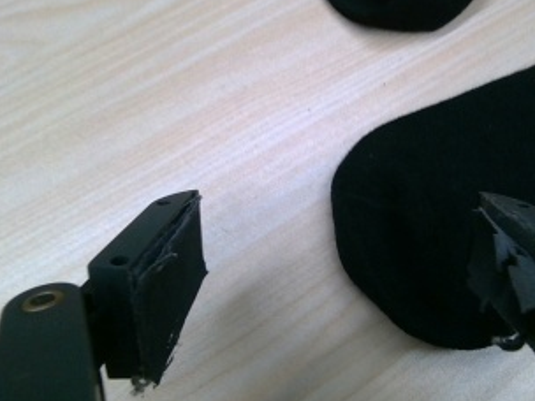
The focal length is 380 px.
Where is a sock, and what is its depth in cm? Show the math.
Location: (395, 6)
Opposite edges: (335, 7), (463, 7)
Size in pixels = 463 − 335 = 128 px
Physical size ≈ 5.8 cm
Distance from the camera = focal length × physical size ÷ size in pixels = 380 × 5.8 ÷ 128 = 17.2 cm
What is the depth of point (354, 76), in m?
0.160
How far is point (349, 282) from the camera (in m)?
0.124
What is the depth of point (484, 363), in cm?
11.4
